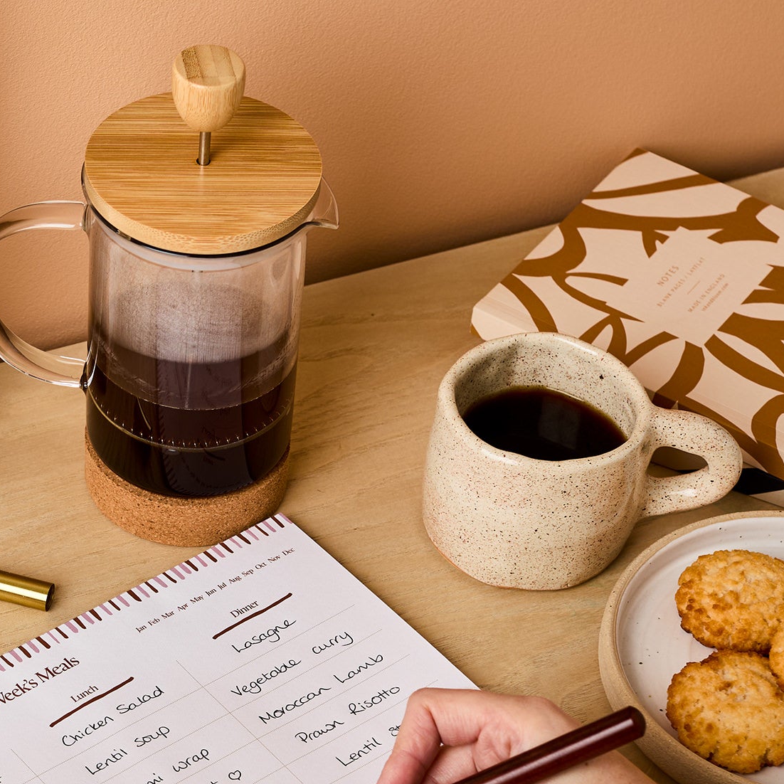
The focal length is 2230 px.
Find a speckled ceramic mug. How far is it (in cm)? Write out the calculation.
Position in the image: (548, 494)
Edges: (423, 491), (730, 437)
Apparent size = sqrt((730 - 423)^2 + (491 - 437)^2) = 312 px
Physical size ≈ 11.9 cm
Depth = focal length * physical size / apparent size = 2230 * 11.9 / 312 = 85.1 cm
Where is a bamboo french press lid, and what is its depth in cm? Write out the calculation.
Position in the image: (201, 162)
Edges: (85, 159), (321, 165)
Apparent size = sqrt((321 - 85)^2 + (165 - 159)^2) = 236 px
Physical size ≈ 8.5 cm
Depth = focal length * physical size / apparent size = 2230 * 8.5 / 236 = 80.3 cm
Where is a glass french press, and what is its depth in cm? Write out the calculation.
Position in the image: (181, 300)
Edges: (168, 539), (198, 44)
Apparent size = sqrt((198 - 168)^2 + (539 - 44)^2) = 496 px
Physical size ≈ 18.9 cm
Depth = focal length * physical size / apparent size = 2230 * 18.9 / 496 = 85.0 cm
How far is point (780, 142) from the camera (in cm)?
110.7
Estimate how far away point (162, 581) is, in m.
0.867
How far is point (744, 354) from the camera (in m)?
0.945
